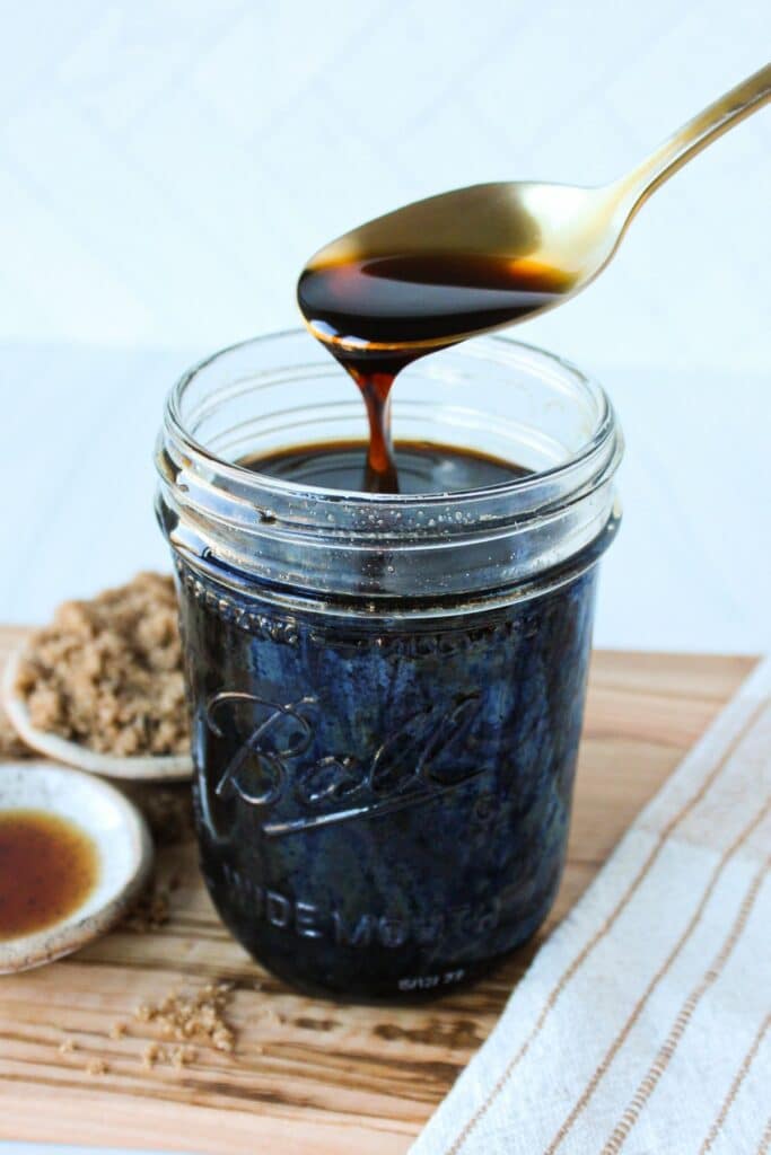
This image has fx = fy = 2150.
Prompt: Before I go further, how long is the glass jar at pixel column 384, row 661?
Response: About 12.2 centimetres

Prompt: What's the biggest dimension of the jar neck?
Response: About 8.4 centimetres

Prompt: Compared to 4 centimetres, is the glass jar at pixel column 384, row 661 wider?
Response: Yes

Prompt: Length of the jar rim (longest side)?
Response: About 8.2 centimetres

